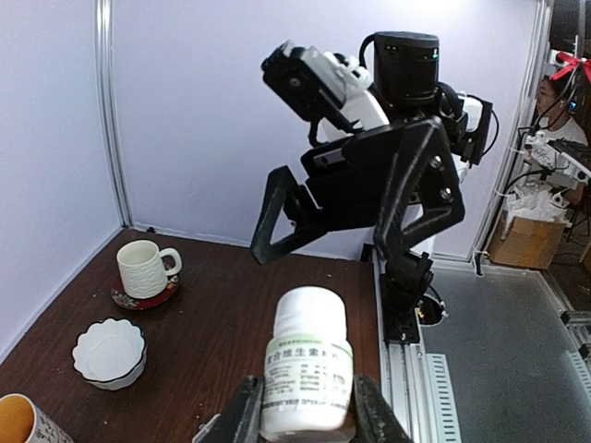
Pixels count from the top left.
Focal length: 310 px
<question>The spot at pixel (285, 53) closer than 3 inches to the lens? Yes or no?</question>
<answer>no</answer>
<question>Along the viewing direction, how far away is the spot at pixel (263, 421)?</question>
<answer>~3.0 inches</answer>
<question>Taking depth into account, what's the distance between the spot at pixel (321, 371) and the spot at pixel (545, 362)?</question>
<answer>~26.7 inches</answer>
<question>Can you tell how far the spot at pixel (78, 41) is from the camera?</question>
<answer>~20.2 inches</answer>
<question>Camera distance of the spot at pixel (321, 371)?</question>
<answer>~3.2 inches</answer>
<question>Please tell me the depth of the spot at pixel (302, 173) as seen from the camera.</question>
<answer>~28.3 inches</answer>
